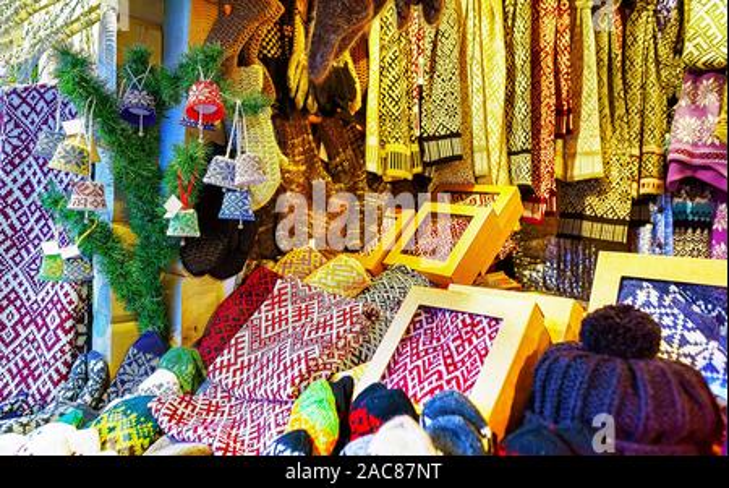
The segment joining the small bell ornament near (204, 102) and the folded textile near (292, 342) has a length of 0.4 m.
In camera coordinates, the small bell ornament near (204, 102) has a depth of 1.7 m.
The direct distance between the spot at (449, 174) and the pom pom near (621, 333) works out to 1.1 m.
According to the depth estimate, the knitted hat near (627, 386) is 1.2 m from the camera.
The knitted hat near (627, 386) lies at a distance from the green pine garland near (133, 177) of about 1.0 m.
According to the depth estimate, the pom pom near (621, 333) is 1.2 m from the camera.
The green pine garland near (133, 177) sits 1.8 m from the camera.
